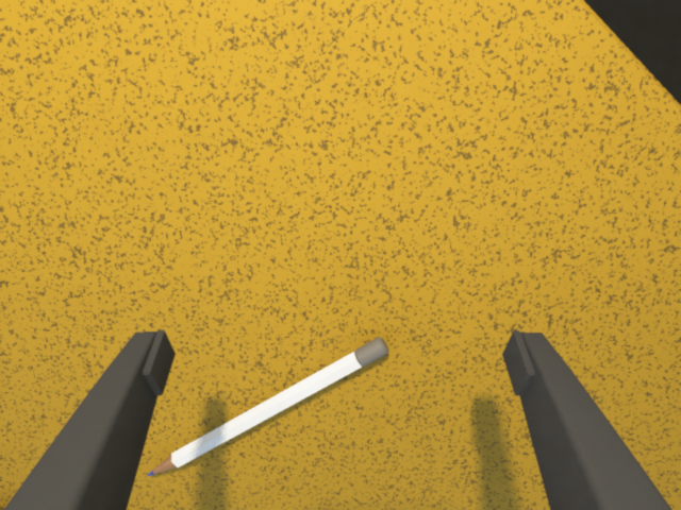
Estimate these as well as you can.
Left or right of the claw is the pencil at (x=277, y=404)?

I'm going with left.

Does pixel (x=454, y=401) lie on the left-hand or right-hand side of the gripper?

It's right for pixel (x=454, y=401).

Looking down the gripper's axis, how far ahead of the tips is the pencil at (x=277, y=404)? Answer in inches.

Estimated 0.7 inches.

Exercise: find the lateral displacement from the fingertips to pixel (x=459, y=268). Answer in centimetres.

About 4.9 centimetres to the right.

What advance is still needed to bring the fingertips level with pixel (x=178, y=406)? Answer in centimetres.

Pixel (x=178, y=406) is 2.2 centimetres ahead.

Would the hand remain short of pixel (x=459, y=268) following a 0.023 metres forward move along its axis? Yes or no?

Yes.

